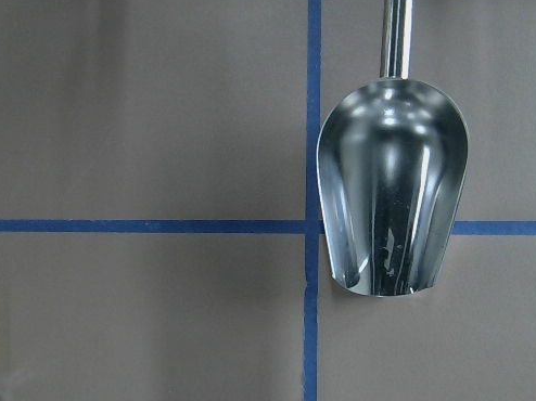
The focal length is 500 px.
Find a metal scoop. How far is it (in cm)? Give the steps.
Location: (393, 140)
Edge pixels: (321, 131), (466, 131)
Size in the image = 466 - 321 = 145 px
Physical size ≈ 9.1 cm
Depth = focal length × physical size / size in the image = 500 × 9.1 / 145 = 31.4 cm
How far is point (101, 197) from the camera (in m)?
0.395
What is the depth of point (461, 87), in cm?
36.5
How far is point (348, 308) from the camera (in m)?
0.366
